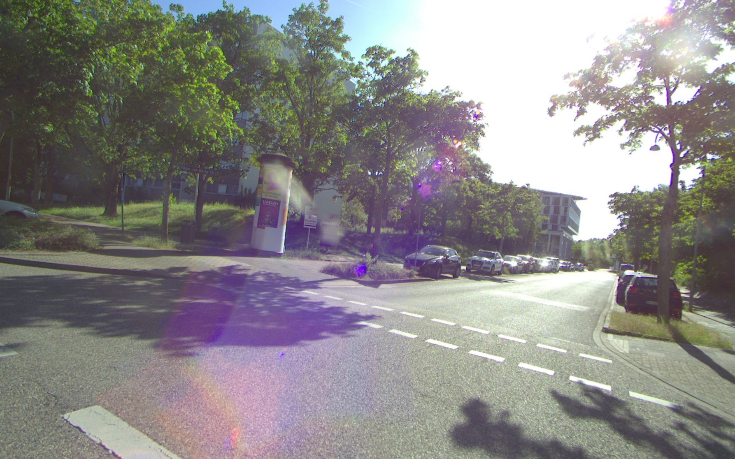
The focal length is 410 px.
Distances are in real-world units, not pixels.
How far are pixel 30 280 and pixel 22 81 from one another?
22.8 feet

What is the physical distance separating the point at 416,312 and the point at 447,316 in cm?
72

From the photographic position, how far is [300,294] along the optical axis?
32.7 ft

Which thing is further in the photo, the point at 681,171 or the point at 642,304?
the point at 642,304

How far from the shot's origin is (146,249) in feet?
45.3

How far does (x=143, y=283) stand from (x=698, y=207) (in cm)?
2467

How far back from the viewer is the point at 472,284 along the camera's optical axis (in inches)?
770

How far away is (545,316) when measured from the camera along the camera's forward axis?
11471 mm

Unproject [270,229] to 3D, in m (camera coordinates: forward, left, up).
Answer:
(16.87, 3.98, -0.01)

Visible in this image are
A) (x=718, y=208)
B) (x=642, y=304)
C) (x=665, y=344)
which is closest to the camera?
(x=665, y=344)

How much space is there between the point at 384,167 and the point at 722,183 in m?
16.8

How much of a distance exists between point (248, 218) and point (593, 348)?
23.2m

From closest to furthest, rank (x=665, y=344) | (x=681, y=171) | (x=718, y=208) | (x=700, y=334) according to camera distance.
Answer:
1. (x=665, y=344)
2. (x=700, y=334)
3. (x=681, y=171)
4. (x=718, y=208)

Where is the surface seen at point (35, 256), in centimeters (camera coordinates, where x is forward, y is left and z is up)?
(974, 777, -62)

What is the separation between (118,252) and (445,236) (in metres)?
44.0

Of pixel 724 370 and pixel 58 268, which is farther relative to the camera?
pixel 58 268

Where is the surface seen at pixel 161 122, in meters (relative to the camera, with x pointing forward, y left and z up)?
(13.58, 6.72, 3.37)

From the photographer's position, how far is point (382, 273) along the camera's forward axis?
15.2m

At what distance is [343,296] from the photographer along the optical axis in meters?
10.4

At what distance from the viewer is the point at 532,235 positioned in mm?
71060

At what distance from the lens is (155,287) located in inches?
331

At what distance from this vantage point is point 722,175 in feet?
67.3

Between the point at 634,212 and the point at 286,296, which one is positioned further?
the point at 634,212
